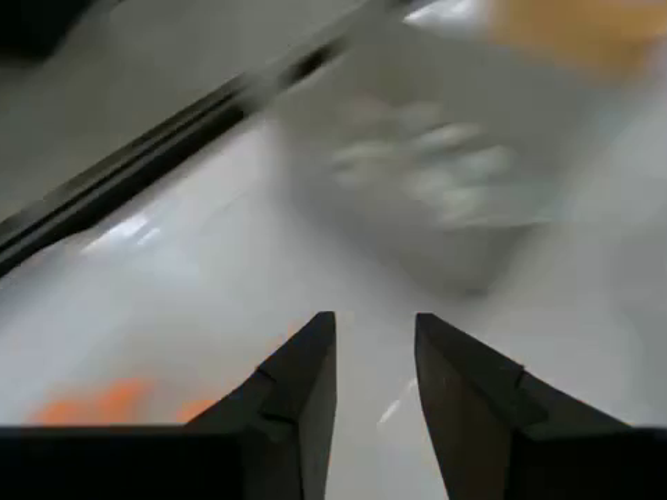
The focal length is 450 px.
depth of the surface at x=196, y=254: 0.299 m.
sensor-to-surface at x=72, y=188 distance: 0.322 m.
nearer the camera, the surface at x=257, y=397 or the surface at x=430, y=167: The surface at x=257, y=397.
